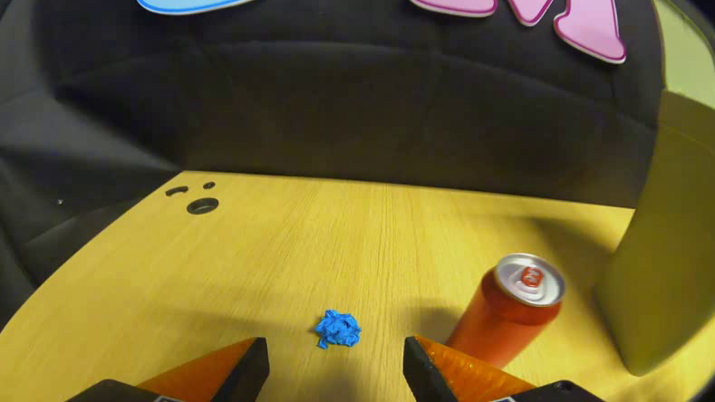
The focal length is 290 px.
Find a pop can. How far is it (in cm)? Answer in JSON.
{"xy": [507, 311], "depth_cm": 15.2}
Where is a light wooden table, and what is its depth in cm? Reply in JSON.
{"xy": [261, 261], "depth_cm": 31.3}
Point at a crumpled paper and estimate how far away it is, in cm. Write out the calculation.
Position in the image: (337, 329)
Edge pixels: (314, 330), (360, 326)
Size in pixels = sqrt((360 - 314)**2 + (330 - 326)**2) = 46 px
Real size ~ 3.9 cm
Distance = focal length * real size / size in pixels = 290 * 3.9 / 46 = 24.6 cm
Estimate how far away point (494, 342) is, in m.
0.163
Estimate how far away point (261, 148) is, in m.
0.461
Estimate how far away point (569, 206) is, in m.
0.443
